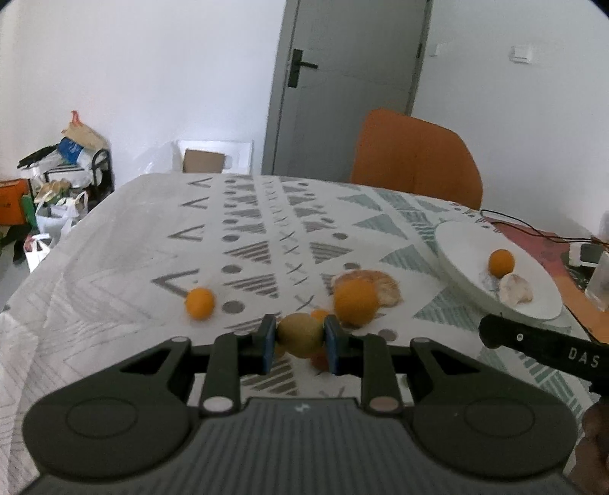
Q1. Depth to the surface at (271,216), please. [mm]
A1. 370 mm, roughly.

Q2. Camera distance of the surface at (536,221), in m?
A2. About 0.767 m.

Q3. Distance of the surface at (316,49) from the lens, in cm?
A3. Looks like 130.9 cm.

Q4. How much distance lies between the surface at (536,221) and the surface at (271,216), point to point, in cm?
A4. About 98.6 cm, straight-line.

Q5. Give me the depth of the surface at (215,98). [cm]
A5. It's about 140.2 cm away.

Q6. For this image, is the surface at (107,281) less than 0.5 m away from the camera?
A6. yes

